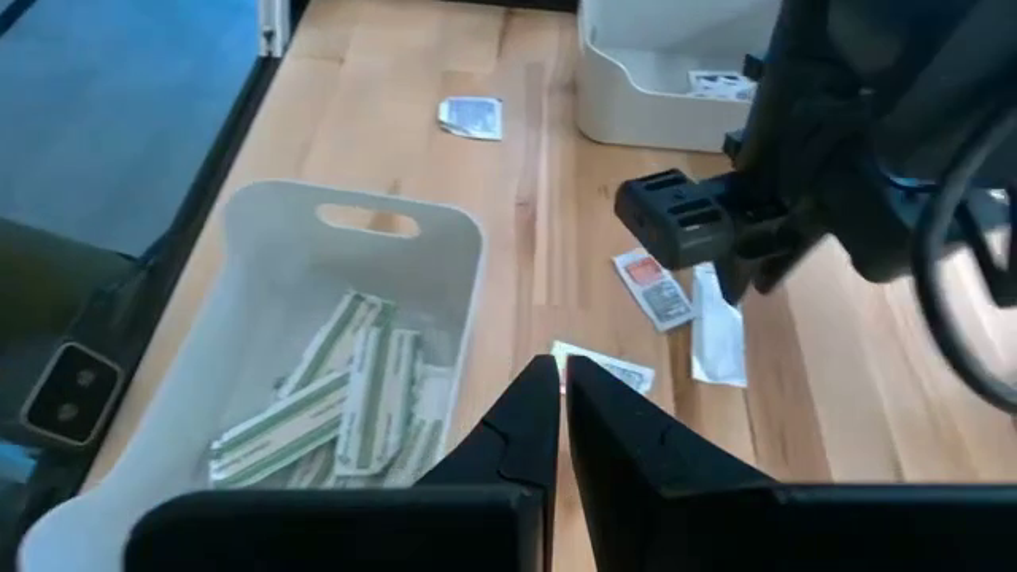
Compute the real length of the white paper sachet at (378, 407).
around 3.3 inches
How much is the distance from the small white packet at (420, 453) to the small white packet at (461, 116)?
around 10.7 inches
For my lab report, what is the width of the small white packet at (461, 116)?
around 2.0 inches
